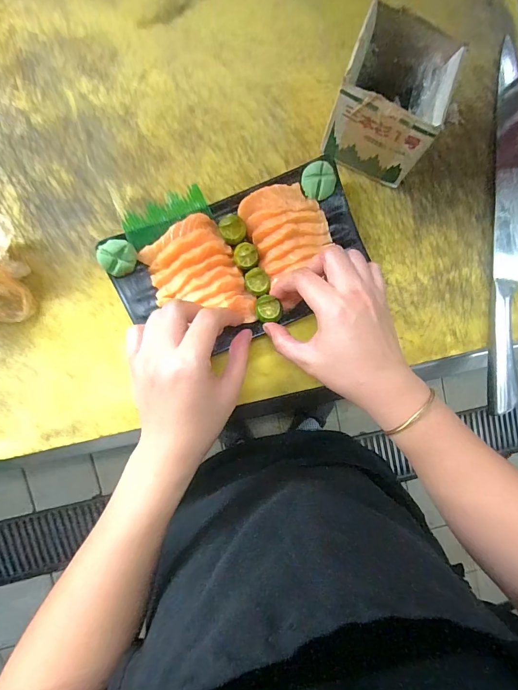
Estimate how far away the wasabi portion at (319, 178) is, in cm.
32.1
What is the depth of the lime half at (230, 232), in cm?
31.5
